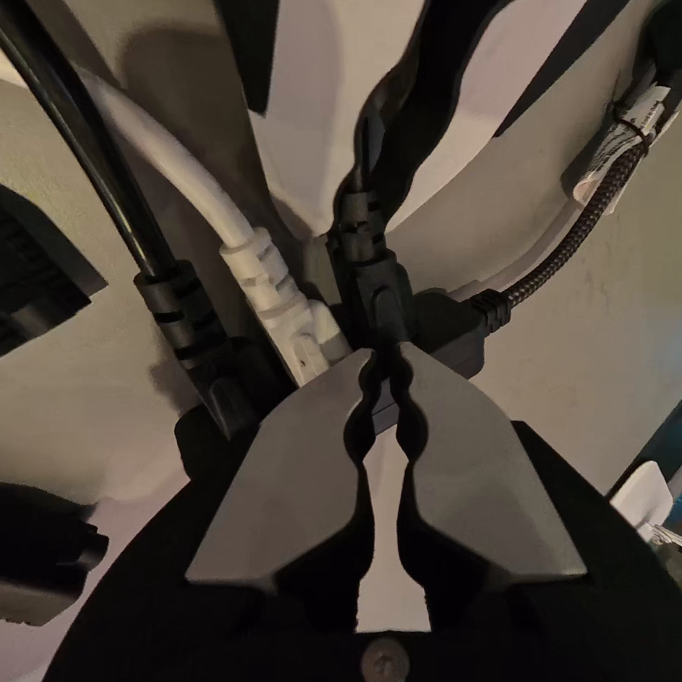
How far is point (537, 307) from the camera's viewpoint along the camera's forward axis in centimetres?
21.5

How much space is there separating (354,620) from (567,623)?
221 millimetres

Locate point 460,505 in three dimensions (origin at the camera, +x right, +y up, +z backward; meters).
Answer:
(0.023, -0.032, -0.071)

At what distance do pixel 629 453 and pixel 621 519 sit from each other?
1.125 feet

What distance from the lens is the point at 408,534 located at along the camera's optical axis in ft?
0.235

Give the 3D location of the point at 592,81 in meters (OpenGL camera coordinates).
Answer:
(0.116, 0.116, -0.183)

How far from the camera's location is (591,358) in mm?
252

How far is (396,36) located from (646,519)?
0.514m

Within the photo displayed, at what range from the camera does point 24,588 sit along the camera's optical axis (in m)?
0.119

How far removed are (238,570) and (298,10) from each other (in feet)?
0.315

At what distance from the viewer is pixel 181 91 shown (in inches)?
5.09

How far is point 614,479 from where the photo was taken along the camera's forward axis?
328 mm

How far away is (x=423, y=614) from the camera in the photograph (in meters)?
0.267

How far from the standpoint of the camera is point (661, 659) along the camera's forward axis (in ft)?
0.145

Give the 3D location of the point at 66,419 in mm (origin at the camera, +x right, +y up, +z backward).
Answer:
(-87, -27, -142)

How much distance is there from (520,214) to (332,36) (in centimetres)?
13.8

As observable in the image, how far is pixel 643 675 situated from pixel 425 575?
34 millimetres

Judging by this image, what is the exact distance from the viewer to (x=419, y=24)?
0.281 feet
